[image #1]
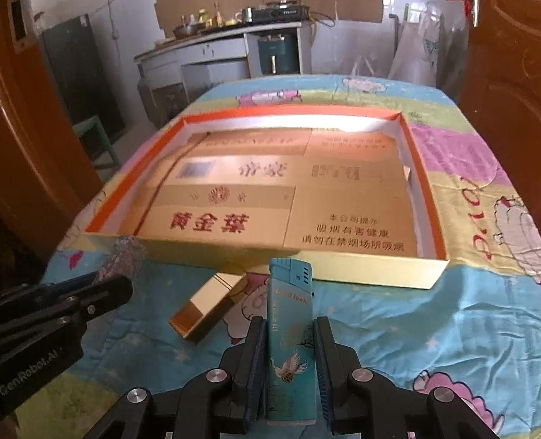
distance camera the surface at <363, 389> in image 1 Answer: The depth is 61 mm.
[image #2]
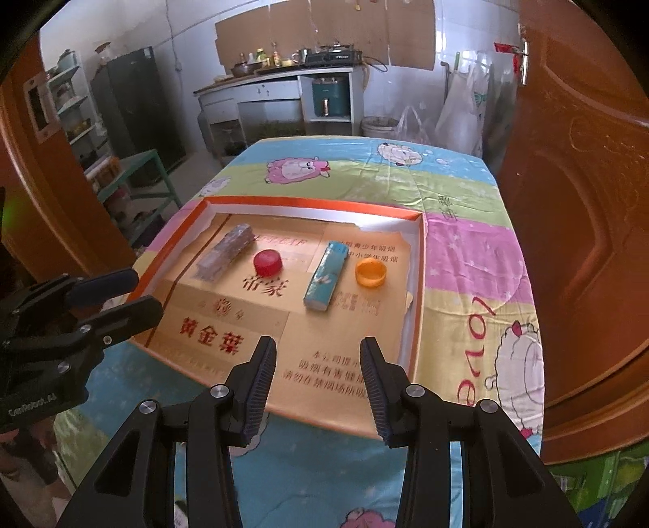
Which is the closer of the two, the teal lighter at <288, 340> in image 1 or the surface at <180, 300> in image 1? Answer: The nearer one is the teal lighter at <288, 340> in image 1.
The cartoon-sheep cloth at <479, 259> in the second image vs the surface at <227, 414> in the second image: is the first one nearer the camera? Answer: Nope
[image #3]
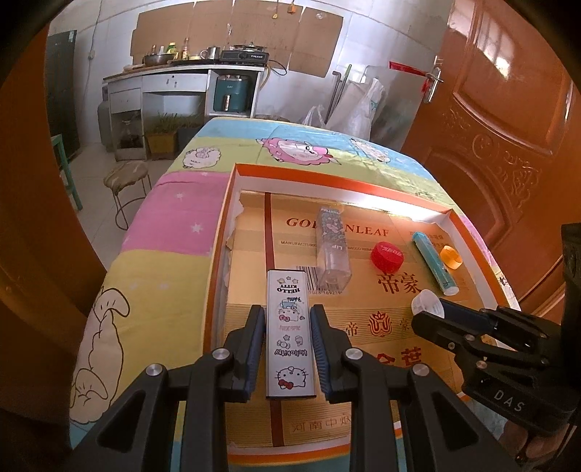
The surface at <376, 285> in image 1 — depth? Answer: Roughly 164 mm from the viewpoint.
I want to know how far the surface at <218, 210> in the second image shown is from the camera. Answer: 346 mm or so.
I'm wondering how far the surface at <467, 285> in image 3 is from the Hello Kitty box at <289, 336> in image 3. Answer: Just about 230 mm.
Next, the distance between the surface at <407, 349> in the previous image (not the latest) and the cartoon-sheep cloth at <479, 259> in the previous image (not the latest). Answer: My estimate is 154 mm.
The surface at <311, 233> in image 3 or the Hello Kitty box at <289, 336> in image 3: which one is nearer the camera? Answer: The Hello Kitty box at <289, 336> in image 3, I think.
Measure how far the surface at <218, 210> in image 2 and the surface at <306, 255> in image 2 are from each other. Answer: Roughly 174 mm in a straight line.
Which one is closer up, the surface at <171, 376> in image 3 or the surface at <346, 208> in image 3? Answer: I'd say the surface at <171, 376> in image 3.
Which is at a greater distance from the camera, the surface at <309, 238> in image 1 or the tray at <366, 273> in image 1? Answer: The surface at <309, 238> in image 1 is deeper.
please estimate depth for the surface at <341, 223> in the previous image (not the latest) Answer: I'd say 303 mm.
